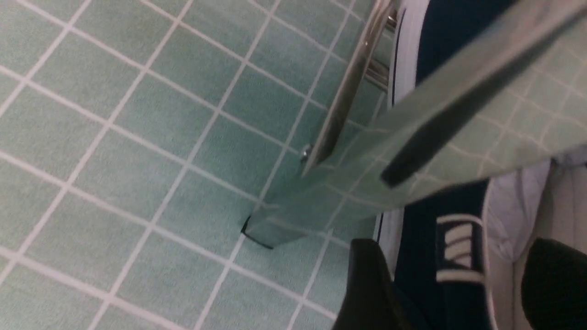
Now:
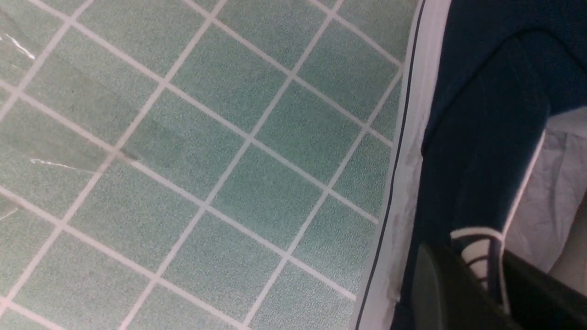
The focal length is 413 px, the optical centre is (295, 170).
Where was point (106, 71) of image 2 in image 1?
out of view
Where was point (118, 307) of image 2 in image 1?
out of view
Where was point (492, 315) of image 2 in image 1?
on the gripper
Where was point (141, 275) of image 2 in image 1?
out of view
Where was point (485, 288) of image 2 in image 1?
on the gripper
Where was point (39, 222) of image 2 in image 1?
out of view
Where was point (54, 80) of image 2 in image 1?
out of view
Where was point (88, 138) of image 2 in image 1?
out of view
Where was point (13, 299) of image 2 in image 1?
out of view
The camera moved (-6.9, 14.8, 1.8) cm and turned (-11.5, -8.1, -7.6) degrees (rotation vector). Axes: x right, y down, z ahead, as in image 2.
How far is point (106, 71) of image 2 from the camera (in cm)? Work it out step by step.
Match in image 1: out of view, so can't triangulate
Depth by eye ~ 19.2 cm
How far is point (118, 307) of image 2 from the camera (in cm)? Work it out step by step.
Match in image 1: out of view, so can't triangulate
Depth by eye ~ 18.8 cm
